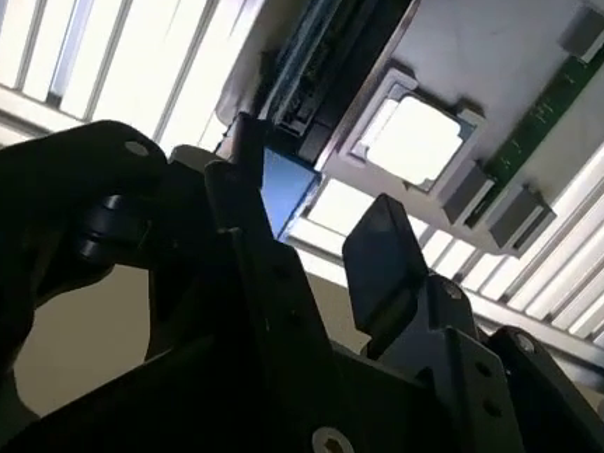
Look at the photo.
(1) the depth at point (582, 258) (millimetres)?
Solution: 371mm
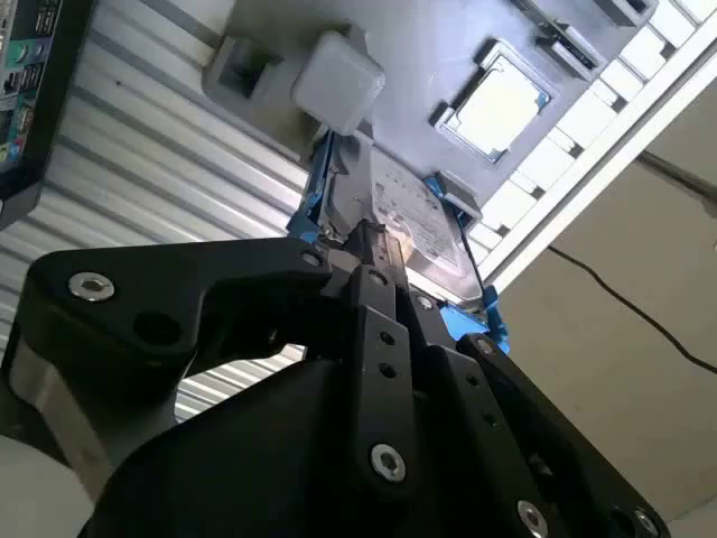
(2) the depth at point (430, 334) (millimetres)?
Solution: 114mm
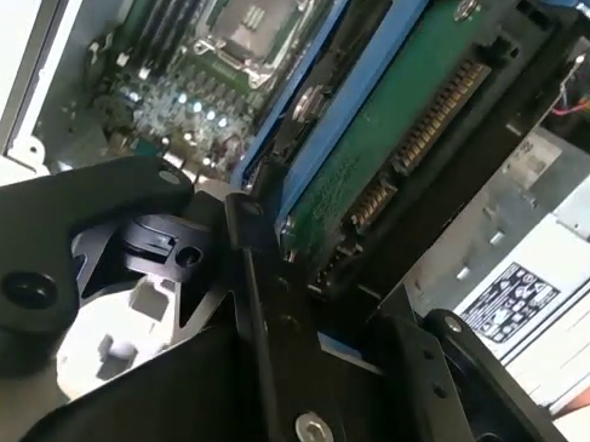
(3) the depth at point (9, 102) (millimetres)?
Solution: 307mm
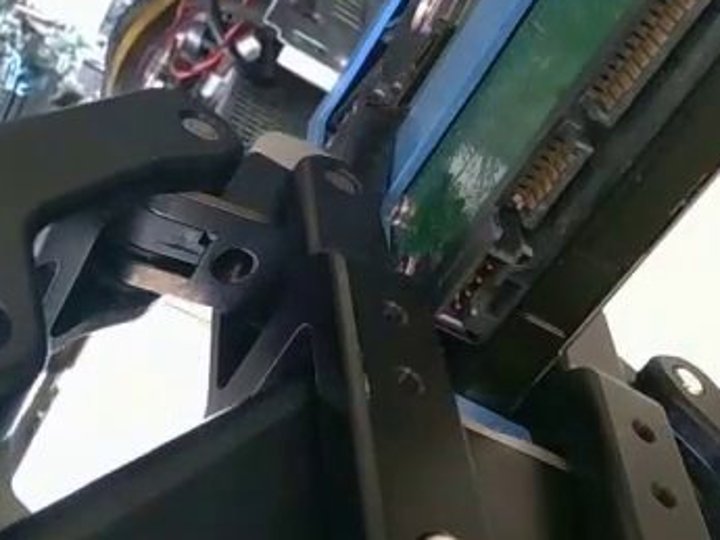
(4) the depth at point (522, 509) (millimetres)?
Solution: 91mm
